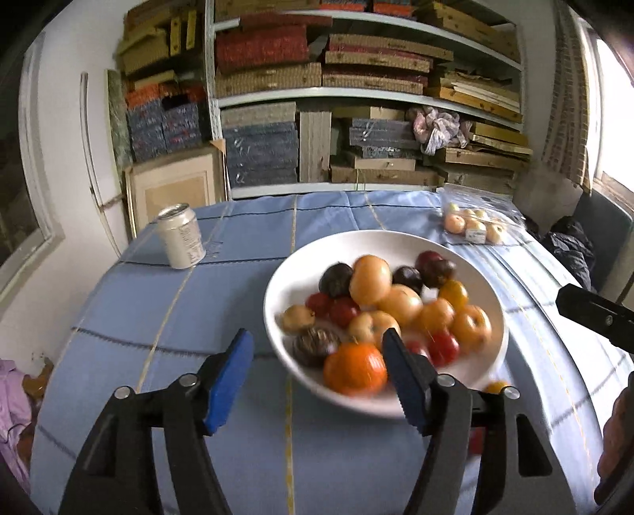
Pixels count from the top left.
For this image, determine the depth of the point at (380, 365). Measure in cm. Roughly 15.9 cm.
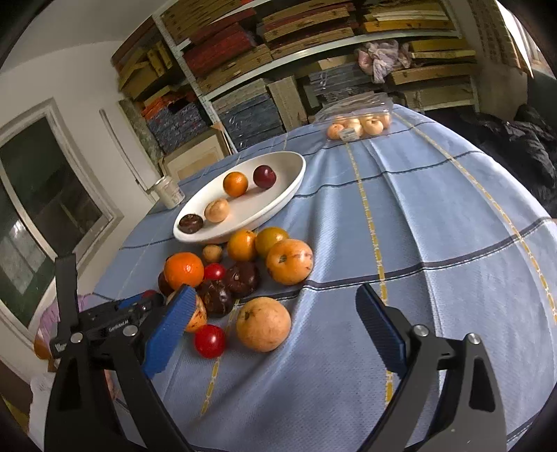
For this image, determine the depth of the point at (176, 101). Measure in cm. Roughly 140.1 cm.
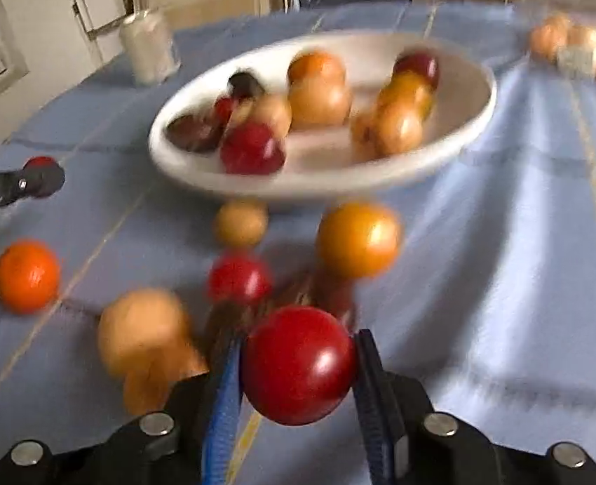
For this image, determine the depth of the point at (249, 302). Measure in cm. Roughly 17.3 cm.
